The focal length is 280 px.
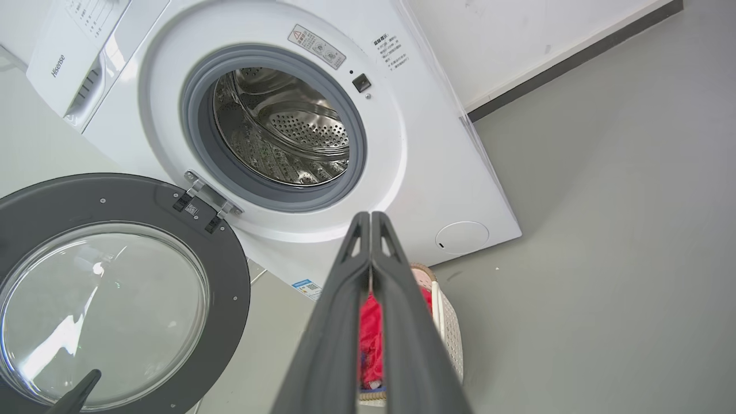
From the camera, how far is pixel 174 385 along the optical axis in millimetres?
500

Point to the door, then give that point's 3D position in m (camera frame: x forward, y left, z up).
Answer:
[115,287], at (0.455, 0.417, -0.142)

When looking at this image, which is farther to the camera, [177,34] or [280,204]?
[280,204]

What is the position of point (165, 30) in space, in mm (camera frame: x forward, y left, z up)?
(400, 291, 248)

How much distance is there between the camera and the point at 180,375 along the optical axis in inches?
20.01

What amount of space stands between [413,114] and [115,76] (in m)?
0.485

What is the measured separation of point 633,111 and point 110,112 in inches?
44.42

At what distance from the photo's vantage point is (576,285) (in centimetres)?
50.6

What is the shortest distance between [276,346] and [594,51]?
1387 millimetres

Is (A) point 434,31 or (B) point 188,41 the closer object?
(B) point 188,41

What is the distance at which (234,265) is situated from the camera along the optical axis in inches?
23.86

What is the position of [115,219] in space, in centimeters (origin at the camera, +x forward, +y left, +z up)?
(47.3, 43.0, -3.1)

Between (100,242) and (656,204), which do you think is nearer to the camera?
(100,242)

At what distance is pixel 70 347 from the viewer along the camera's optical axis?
15.92 inches

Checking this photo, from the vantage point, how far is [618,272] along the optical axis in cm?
47.8

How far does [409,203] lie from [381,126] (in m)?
0.169

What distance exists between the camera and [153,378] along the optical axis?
1.566 feet

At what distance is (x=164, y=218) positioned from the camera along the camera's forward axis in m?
0.525
